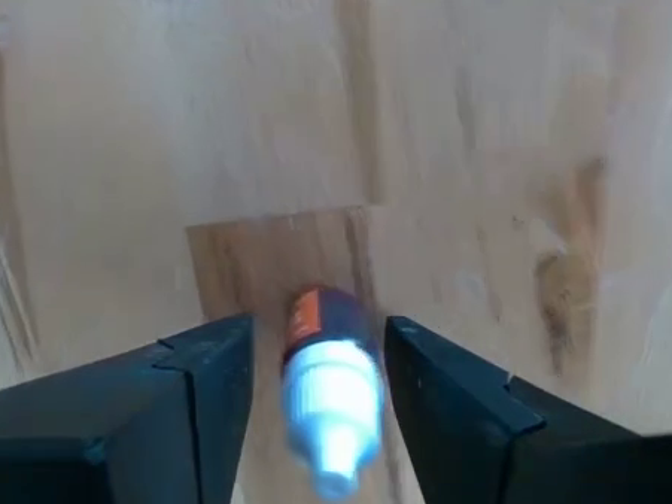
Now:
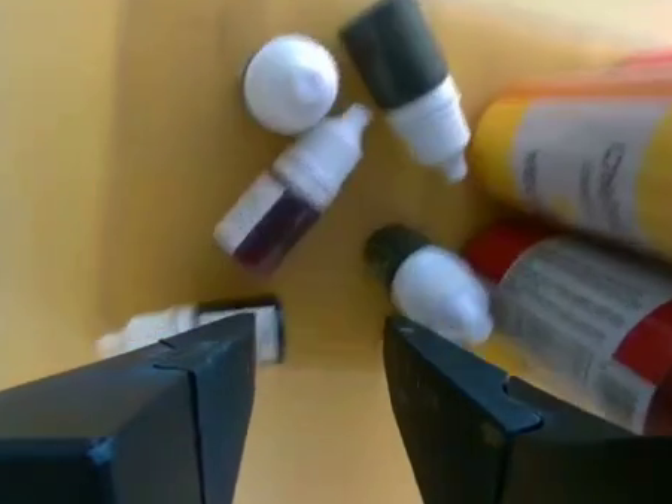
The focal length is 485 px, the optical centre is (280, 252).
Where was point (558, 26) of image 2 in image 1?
out of view
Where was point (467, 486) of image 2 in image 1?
on the gripper
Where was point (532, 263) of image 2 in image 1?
out of view
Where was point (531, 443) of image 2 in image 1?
on the gripper
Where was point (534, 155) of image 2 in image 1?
out of view
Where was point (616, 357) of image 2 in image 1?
out of view
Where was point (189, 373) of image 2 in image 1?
on the gripper
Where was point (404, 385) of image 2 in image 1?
on the gripper
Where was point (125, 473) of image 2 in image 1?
on the gripper
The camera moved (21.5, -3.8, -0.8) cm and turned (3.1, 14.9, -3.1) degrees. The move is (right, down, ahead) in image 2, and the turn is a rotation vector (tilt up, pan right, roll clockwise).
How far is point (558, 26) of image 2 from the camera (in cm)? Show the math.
Same point in image 1: out of view, so can't triangulate
Estimated depth ≈ 13.3 cm
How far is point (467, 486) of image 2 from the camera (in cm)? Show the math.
Same point in image 1: it moves with the camera, so can't triangulate
Estimated depth ≈ 6.9 cm
